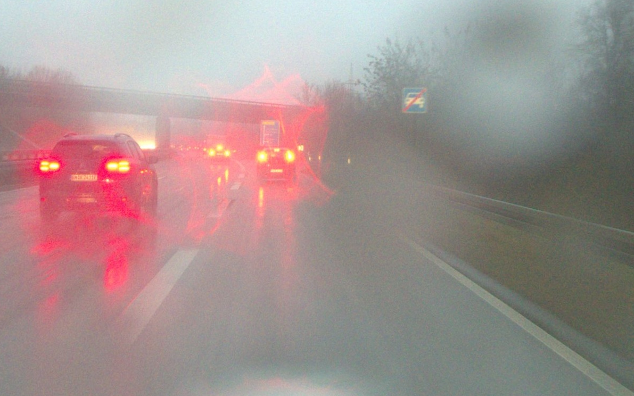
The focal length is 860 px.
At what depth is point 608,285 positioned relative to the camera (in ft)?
30.2

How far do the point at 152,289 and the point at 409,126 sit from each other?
45.7 ft

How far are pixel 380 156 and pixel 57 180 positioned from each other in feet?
31.5

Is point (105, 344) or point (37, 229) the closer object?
point (105, 344)

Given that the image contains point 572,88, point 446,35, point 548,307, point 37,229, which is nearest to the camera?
point 548,307

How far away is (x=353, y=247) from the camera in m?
22.1

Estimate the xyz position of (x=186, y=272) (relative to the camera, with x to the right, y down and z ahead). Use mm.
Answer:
(-1576, 850, 10395)

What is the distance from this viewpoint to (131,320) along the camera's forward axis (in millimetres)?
7607

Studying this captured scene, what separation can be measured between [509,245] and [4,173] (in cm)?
838

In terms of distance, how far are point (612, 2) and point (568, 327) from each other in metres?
17.4

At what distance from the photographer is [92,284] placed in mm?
14784

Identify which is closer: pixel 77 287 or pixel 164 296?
pixel 164 296

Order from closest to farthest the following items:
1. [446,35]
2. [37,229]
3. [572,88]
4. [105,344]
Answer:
[105,344]
[37,229]
[446,35]
[572,88]

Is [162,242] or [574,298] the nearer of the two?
[574,298]

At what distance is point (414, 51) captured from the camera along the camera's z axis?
21753 millimetres

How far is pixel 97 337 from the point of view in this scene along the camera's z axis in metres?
6.91

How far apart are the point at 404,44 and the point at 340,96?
2.03 meters

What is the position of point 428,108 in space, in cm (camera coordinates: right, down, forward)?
(282, -216, 2181)

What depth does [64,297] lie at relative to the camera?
1477cm

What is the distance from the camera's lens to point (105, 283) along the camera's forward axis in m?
14.8

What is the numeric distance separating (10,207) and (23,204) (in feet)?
0.73

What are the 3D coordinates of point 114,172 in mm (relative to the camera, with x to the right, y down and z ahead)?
(-3524, -427, 14858)

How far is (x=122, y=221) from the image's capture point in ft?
49.3
